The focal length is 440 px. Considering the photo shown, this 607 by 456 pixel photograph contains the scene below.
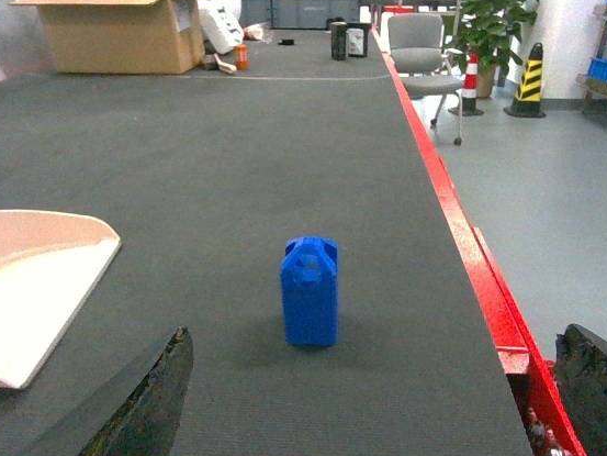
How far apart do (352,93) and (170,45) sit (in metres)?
0.699

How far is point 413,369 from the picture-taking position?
36.8 centimetres

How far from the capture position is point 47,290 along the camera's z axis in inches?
19.25

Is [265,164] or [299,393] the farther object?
[265,164]

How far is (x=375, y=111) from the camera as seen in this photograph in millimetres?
1100

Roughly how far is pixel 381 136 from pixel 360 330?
60.5 centimetres

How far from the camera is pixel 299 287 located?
36.3 centimetres

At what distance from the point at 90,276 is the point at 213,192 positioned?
25.5cm

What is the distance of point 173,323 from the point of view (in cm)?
43.4

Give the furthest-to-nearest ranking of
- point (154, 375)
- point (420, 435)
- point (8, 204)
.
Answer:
1. point (8, 204)
2. point (420, 435)
3. point (154, 375)

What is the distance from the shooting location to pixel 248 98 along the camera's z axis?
1.247m

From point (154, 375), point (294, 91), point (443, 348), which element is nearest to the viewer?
point (154, 375)

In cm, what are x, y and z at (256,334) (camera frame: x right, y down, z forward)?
(-4.4, 10.0, 41.5)

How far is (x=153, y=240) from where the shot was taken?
582 mm

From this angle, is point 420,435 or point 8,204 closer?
point 420,435

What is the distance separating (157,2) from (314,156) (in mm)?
1005

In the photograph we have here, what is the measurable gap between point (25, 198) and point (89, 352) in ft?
1.367

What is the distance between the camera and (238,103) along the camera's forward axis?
119.7 cm

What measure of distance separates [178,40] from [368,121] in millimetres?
879

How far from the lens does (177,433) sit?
1.083 ft

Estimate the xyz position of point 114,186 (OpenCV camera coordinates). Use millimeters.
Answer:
(-309, -69, 742)

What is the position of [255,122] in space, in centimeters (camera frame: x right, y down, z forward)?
(-11.3, -24.8, 104.8)
